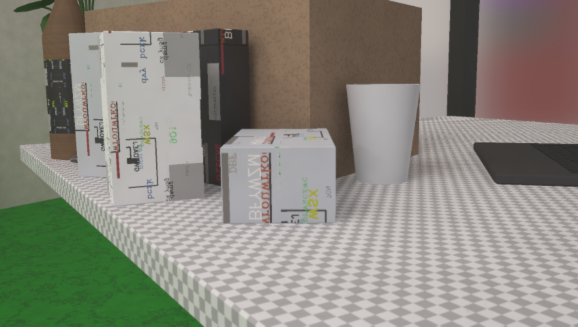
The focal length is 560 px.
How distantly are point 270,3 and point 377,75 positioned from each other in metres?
0.187

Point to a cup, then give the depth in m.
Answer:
(382, 130), 0.611 m

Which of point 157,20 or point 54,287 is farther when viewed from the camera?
point 54,287

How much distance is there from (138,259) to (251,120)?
0.263 m

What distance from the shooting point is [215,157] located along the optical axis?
2.063 ft

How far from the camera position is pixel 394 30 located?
763 mm

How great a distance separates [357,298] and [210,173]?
0.358 metres

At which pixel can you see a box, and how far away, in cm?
(151, 116), 53.6 cm

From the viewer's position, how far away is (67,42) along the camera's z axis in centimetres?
82.0

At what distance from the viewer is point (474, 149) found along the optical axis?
890 mm

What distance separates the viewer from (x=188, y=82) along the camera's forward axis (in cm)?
54.5

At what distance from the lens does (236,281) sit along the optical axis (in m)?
0.336

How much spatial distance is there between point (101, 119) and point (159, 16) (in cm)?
16.0

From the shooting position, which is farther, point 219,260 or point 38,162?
point 38,162

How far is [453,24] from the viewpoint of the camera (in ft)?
7.994

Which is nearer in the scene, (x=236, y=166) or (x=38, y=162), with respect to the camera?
(x=236, y=166)

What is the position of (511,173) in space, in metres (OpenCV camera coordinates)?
(0.248, 0.011, 0.621)

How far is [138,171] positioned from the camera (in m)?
0.538

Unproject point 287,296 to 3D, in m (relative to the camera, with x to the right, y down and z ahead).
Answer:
(-0.001, 0.074, 0.313)
